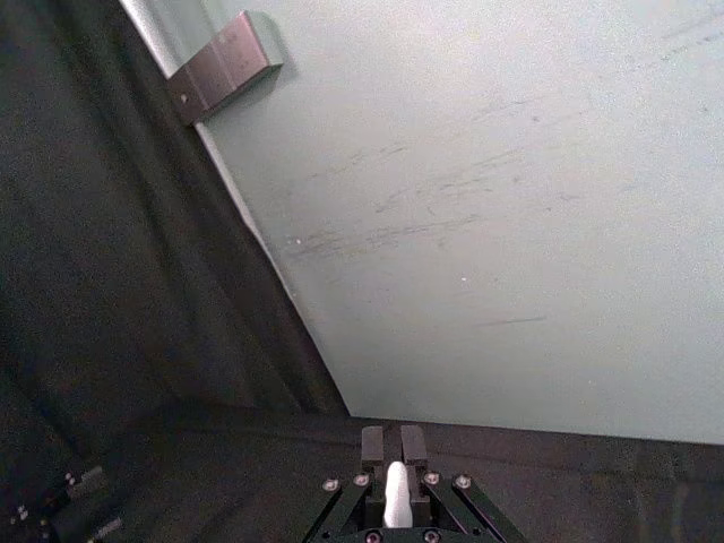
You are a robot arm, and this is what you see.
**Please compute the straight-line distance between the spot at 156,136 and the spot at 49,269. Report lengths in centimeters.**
31.6 centimeters

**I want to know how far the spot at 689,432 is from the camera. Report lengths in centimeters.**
67.5 centimeters

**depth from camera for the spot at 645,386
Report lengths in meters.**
0.676 meters

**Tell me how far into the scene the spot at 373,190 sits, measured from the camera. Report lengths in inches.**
30.2 inches

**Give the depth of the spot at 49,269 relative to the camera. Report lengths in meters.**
0.792 meters

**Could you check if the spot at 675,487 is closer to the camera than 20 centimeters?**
No

